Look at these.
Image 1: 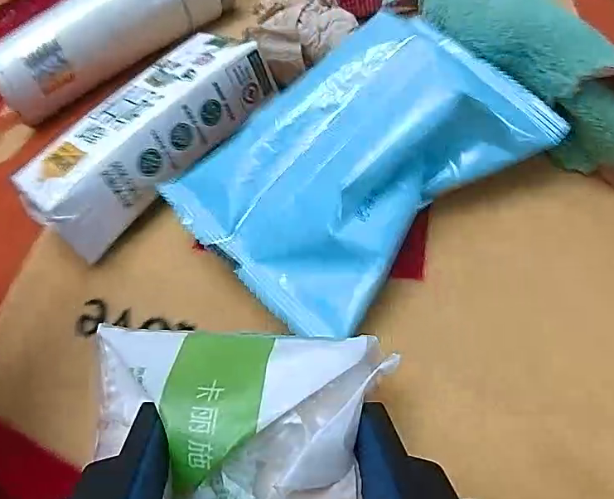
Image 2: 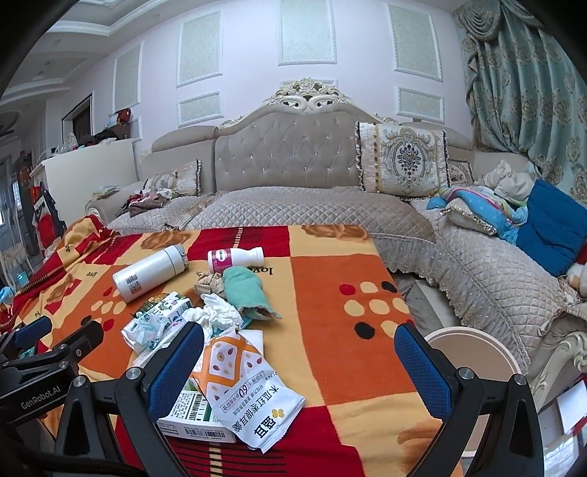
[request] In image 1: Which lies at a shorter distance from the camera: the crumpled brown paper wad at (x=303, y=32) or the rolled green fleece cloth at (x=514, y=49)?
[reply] the rolled green fleece cloth
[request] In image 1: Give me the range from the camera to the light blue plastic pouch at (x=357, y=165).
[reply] Depth: 162 millimetres.
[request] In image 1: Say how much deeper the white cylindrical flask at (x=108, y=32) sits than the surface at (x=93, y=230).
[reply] Close to 89 millimetres.
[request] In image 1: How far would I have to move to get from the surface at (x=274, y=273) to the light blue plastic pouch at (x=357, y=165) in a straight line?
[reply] It comes to 43 millimetres.
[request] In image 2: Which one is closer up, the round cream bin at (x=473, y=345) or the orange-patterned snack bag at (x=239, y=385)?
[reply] That's the orange-patterned snack bag.
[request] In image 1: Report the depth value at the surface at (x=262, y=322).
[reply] About 167 millimetres.
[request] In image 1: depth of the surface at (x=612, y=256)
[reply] Maybe 151 millimetres.
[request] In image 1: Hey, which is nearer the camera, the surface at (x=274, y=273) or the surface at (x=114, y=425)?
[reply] The surface at (x=114, y=425) is closer to the camera.
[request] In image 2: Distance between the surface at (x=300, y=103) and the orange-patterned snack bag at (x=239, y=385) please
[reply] Roughly 1873 millimetres.
